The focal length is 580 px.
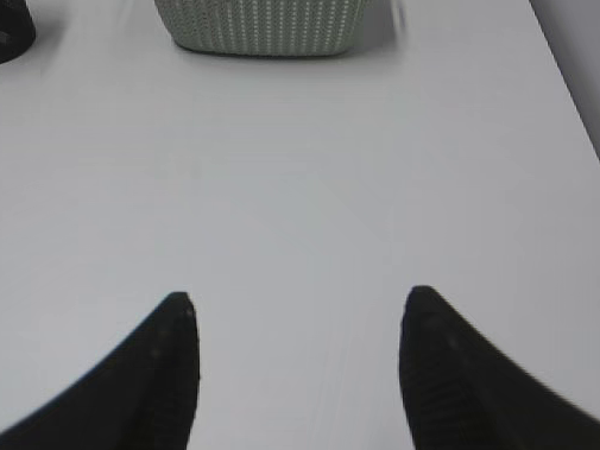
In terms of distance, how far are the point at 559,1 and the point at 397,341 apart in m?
0.395

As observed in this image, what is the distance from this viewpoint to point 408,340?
11.4cm

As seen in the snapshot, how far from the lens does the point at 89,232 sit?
0.394m

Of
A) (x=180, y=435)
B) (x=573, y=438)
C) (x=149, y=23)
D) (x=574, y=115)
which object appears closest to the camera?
(x=573, y=438)

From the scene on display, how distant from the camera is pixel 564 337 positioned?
358mm

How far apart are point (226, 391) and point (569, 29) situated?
445mm

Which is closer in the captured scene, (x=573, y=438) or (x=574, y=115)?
(x=573, y=438)

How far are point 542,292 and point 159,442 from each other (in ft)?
1.100

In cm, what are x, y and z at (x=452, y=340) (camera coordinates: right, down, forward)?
(2.5, 1.9, 9.5)

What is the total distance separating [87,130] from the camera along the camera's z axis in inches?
17.77

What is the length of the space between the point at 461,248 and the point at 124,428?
1.136 ft

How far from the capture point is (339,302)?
36.7cm

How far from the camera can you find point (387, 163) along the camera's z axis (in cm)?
44.0

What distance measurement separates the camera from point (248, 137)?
1.483 feet

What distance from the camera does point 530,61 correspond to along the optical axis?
51.8 centimetres

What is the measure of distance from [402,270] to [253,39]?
0.240 meters

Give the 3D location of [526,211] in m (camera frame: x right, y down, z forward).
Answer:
(0.162, -0.009, 0.416)

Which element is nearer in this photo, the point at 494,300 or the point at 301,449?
the point at 301,449

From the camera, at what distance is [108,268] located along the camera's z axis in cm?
37.7

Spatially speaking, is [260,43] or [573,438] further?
[260,43]

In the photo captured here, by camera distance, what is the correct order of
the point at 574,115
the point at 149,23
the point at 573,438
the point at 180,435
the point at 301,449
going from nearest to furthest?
the point at 573,438, the point at 180,435, the point at 301,449, the point at 574,115, the point at 149,23

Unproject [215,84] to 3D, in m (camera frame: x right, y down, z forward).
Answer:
(-0.070, -0.117, 0.487)

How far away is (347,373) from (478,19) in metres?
0.383
